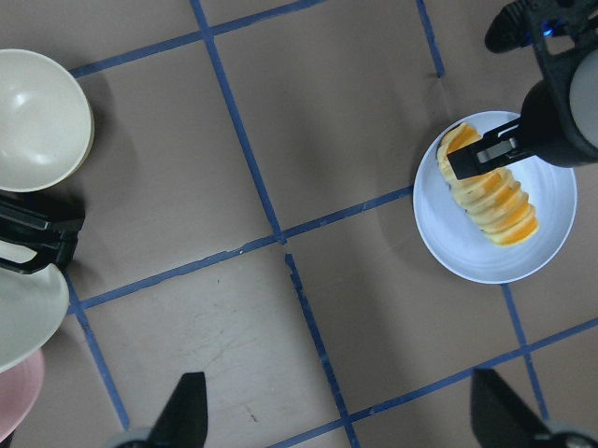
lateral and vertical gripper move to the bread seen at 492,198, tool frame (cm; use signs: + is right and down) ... [19.4, -5.1]
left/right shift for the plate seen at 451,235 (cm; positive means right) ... 16.4
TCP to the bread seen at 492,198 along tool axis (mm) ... 323
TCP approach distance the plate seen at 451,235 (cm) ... 36.3
